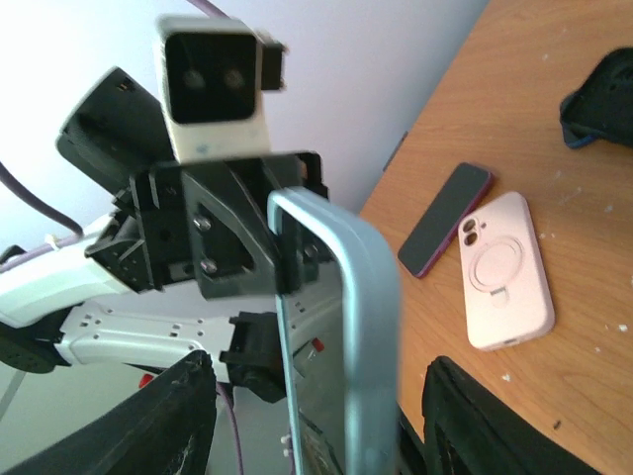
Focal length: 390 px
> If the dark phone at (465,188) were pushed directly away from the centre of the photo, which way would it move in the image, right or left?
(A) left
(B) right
B
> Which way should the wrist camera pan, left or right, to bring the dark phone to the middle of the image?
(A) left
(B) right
B
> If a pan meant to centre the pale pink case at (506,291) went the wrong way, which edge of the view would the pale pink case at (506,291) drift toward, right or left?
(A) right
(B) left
A
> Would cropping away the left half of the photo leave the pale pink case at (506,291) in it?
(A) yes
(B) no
A
